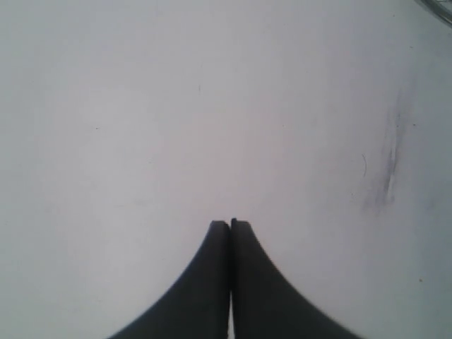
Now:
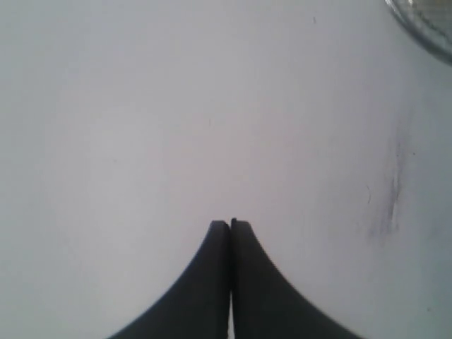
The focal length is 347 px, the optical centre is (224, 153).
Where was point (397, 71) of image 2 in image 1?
[400, 36]
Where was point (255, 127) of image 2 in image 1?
[248, 96]
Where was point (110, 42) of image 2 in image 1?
out of view
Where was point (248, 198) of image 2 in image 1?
[241, 170]
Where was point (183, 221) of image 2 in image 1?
[174, 194]
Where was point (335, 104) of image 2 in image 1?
[333, 71]
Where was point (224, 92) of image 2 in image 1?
[216, 58]
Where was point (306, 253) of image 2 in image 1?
[299, 227]
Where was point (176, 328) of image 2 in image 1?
on the gripper
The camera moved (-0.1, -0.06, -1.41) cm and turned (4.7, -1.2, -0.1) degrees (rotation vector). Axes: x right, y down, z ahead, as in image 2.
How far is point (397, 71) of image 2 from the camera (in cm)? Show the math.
Same point in image 1: (400, 36)
Lens distortion: small
Corrected for the turn = (400, 36) rotated by (-4.7, 1.2, 0.1) degrees = (405, 66)
Shift in x = 405 − 397 = 8 px, too small to triangulate
Depth by eye ≈ 29.9 cm
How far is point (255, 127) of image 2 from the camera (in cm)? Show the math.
Same point in image 1: (248, 96)
Lens distortion: small
Corrected for the turn = (248, 96) rotated by (-4.7, 1.2, 0.1) degrees = (255, 125)
Shift in y = 125 − 127 = -2 px, too small to triangulate
Depth by eye ≈ 30.1 cm
